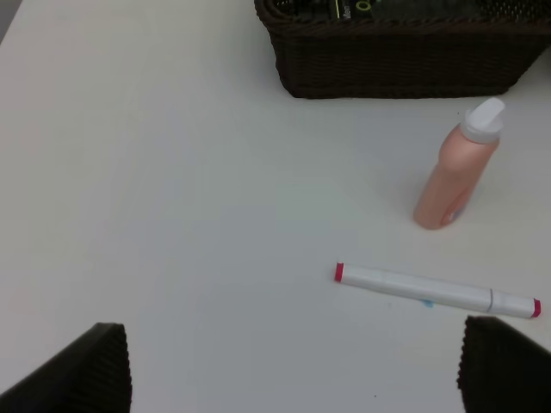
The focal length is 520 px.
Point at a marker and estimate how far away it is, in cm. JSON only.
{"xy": [435, 292], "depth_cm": 40.7}
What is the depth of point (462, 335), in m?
0.398
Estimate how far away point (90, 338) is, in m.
0.109
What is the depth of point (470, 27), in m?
0.443
